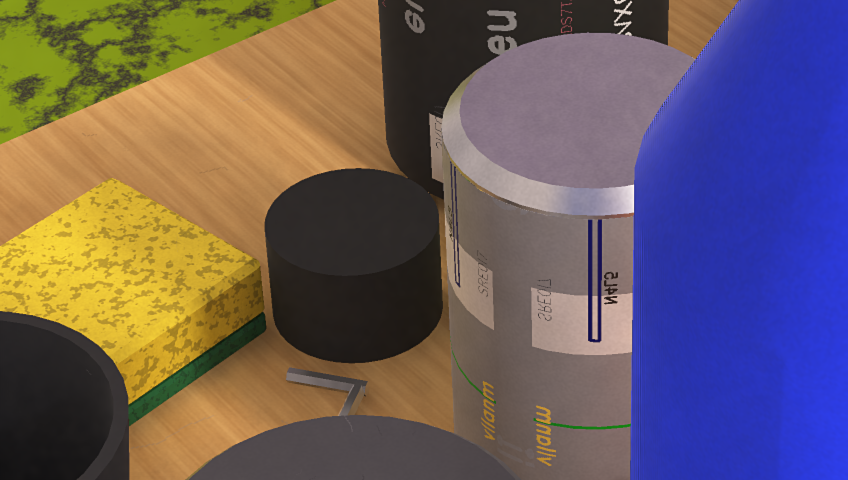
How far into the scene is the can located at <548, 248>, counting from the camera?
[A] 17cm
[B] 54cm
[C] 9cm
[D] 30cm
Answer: B
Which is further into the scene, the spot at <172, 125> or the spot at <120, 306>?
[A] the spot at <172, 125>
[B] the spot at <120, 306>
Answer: A
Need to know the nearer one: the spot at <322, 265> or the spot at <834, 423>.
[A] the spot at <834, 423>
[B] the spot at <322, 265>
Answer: A
